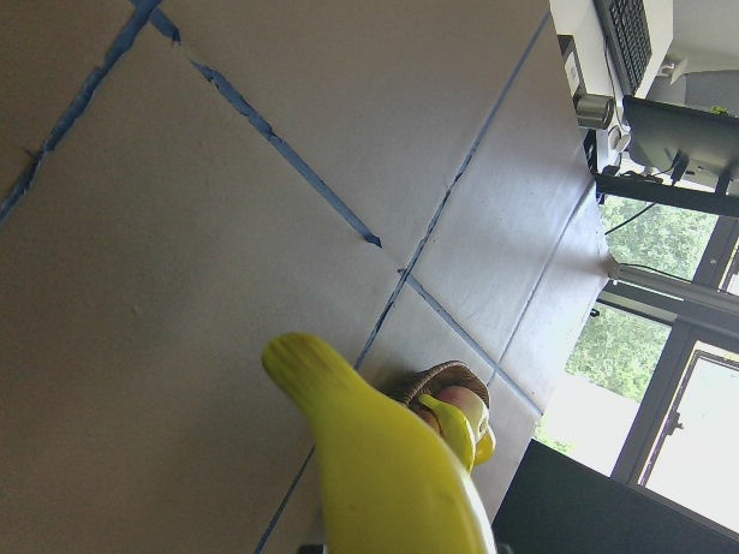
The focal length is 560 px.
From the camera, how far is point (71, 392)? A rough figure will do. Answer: 37 cm
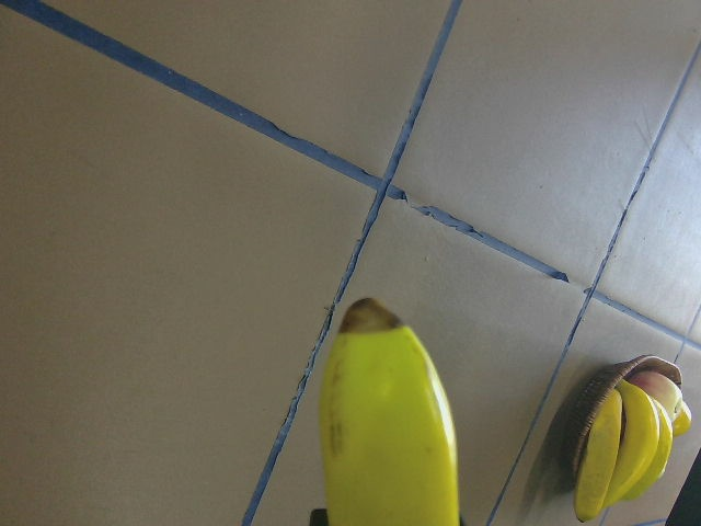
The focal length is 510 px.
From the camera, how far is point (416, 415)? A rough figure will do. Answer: 13 cm
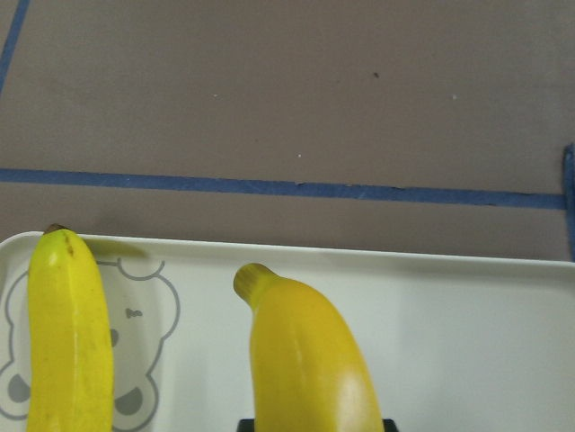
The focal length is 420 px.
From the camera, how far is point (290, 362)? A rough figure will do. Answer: 13 cm
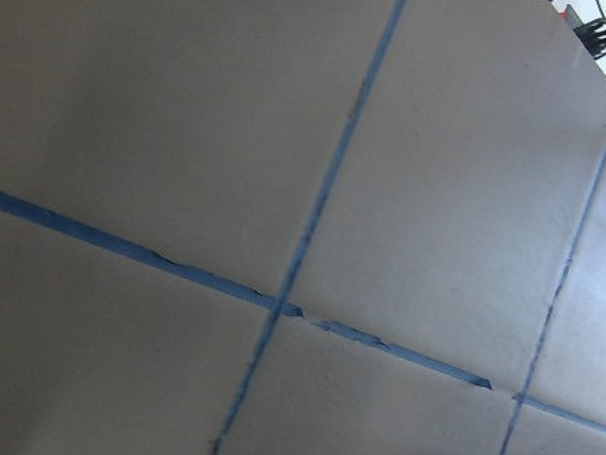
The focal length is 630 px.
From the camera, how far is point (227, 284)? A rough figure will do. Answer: 46 cm
